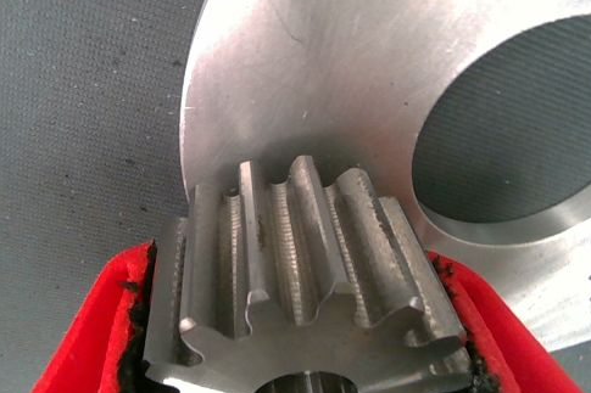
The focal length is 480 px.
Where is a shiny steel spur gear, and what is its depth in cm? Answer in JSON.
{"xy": [301, 319], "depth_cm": 6.4}
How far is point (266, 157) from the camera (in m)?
0.092
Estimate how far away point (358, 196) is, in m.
0.080
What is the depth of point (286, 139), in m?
0.090
